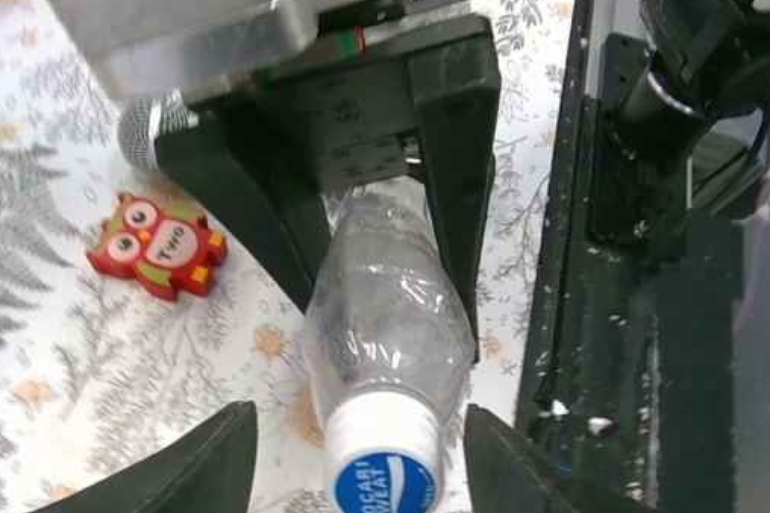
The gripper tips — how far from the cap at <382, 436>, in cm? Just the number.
1
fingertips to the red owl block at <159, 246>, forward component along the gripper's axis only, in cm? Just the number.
18
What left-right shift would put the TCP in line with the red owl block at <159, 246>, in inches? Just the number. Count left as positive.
+5
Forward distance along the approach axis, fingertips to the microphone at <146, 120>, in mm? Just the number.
234
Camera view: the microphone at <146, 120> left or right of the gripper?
left
